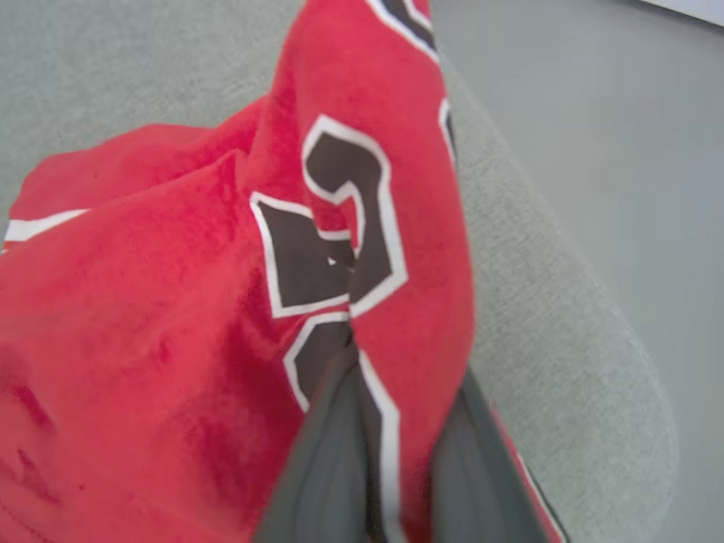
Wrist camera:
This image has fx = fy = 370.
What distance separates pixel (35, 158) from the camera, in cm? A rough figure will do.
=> ~17 cm
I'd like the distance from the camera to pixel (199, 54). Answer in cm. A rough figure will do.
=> ~19 cm
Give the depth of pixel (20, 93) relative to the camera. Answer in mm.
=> ~180 mm
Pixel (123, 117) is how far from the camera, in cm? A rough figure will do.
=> ~18 cm
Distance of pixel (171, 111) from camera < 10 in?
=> yep
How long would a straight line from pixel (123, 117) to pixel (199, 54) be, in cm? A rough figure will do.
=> ~5 cm
